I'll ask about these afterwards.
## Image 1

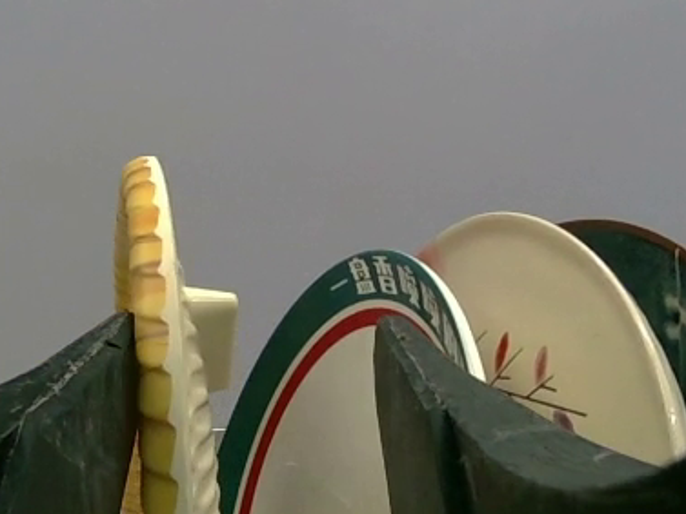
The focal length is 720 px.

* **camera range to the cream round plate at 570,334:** 217 millimeters
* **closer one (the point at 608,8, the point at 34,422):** The point at 34,422
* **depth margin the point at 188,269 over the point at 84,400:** 370 millimeters
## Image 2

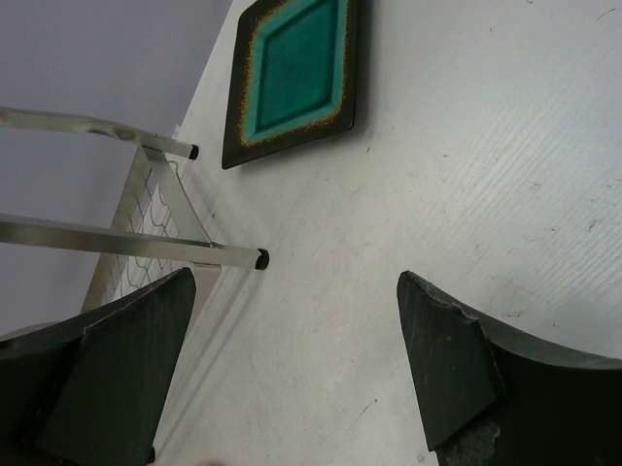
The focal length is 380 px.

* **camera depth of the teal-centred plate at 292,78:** 403 millimeters
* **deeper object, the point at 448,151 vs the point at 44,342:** The point at 448,151
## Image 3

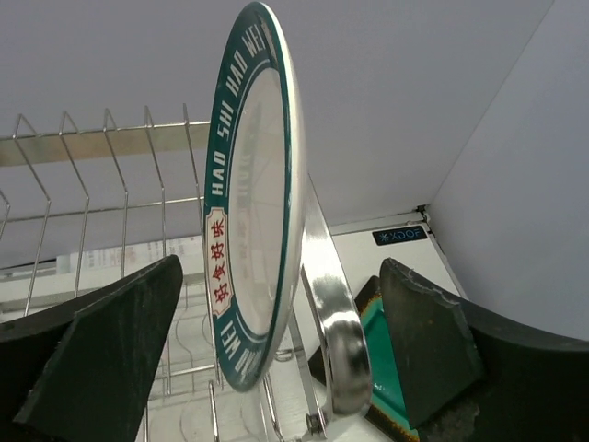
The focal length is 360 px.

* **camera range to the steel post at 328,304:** 163 millimeters
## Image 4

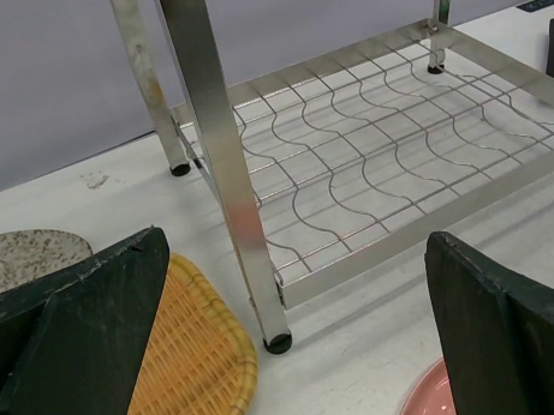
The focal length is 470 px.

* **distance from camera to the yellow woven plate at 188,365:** 368 millimeters
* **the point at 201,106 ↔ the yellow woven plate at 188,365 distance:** 220 millimeters
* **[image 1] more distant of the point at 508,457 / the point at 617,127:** The point at 617,127
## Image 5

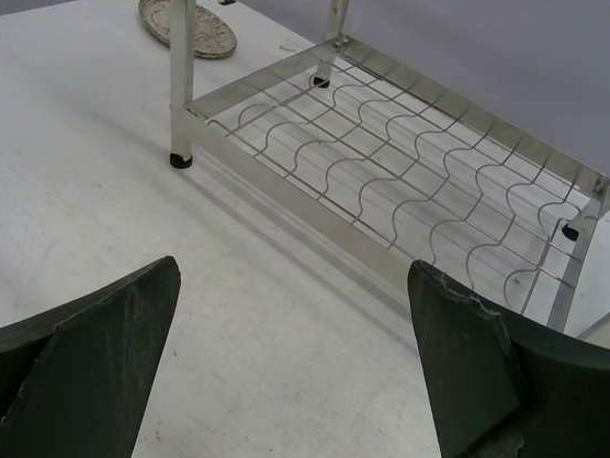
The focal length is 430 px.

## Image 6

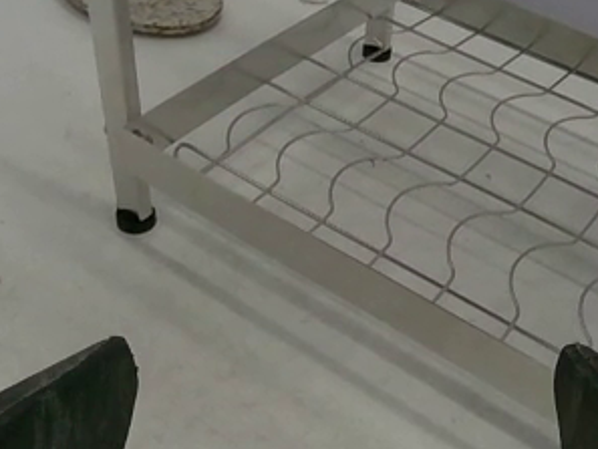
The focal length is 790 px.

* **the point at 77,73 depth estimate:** 604 millimeters
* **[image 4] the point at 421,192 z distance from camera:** 484 millimeters
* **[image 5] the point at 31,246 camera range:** 353 millimeters
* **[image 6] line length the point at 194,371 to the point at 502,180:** 249 millimeters
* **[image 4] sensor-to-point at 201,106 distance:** 230 millimeters
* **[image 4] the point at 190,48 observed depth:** 211 millimeters
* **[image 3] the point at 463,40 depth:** 472 millimeters
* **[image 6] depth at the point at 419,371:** 407 millimeters
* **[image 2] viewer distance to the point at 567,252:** 207 millimeters
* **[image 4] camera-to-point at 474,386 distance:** 105 millimeters
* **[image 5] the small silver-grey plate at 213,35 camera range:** 629 millimeters
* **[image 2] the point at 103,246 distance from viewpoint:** 309 millimeters
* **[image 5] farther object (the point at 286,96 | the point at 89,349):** The point at 286,96
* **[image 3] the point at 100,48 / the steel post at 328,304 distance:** 372 millimeters
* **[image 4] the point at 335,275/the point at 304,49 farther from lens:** The point at 304,49
